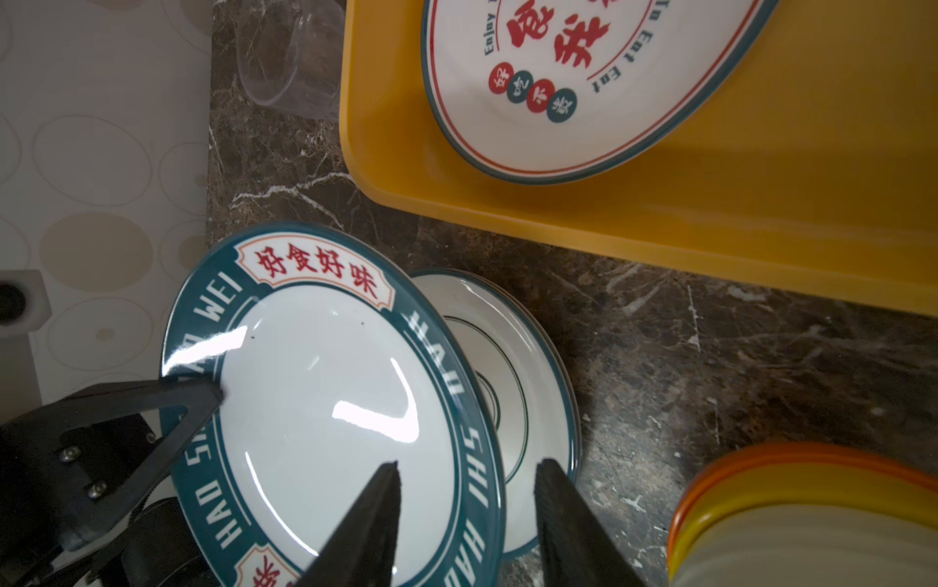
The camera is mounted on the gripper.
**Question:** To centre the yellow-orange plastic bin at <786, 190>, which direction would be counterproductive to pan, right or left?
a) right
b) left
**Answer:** b

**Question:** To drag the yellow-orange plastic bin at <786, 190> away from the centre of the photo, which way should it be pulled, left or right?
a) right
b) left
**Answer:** a

